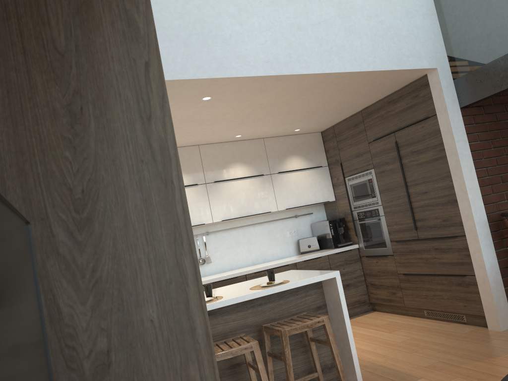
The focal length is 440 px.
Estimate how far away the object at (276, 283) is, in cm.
318.4
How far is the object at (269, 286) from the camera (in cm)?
326.3
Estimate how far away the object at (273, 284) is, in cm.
322.6
